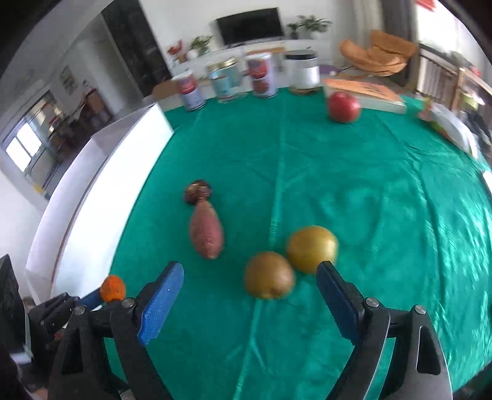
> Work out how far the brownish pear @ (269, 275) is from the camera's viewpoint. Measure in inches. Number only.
5.9
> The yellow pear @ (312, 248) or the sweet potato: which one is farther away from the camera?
sweet potato
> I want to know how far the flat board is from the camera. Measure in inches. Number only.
11.8
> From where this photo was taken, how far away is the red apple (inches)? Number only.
10.4
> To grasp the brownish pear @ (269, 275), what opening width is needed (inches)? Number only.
1.8
